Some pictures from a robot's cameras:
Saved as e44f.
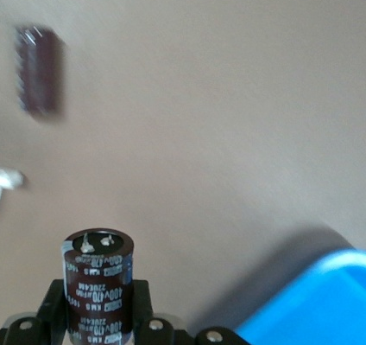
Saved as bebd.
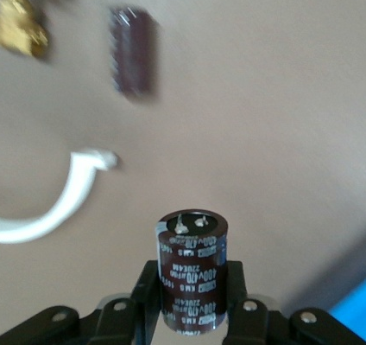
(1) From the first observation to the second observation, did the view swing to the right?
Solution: no
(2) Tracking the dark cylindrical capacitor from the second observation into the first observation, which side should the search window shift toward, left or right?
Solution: left
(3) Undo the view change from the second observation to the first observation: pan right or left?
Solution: left
